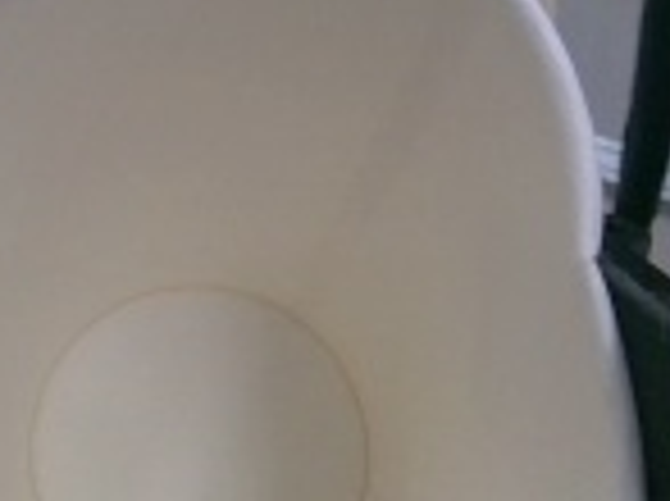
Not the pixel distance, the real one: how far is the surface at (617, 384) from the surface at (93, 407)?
3.1 inches
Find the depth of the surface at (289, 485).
5.5 inches
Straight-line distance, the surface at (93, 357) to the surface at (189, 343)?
0.5 inches
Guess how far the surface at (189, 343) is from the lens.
5.6 inches
